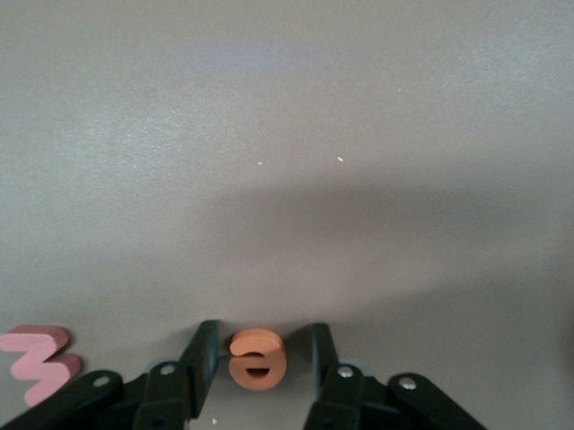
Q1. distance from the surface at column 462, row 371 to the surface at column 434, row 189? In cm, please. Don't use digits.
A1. eight centimetres

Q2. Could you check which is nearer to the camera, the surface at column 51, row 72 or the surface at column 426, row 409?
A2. the surface at column 426, row 409

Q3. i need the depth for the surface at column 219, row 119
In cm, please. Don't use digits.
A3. fourteen centimetres

